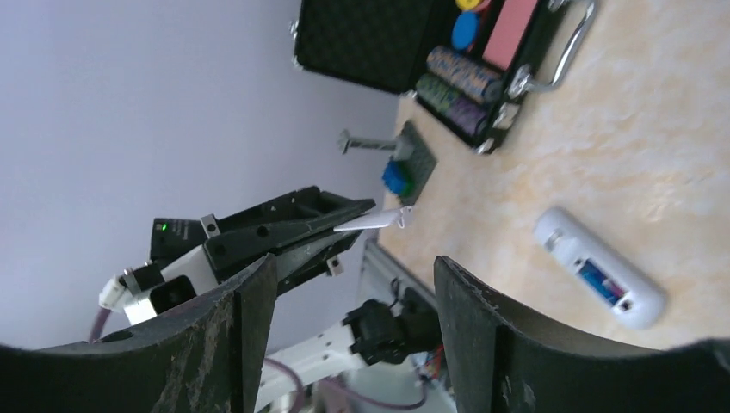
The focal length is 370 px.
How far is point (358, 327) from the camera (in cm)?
55.8
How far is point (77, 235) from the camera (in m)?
0.653
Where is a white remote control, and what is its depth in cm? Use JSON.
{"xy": [624, 288], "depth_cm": 33.2}
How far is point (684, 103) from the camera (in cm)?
30.8
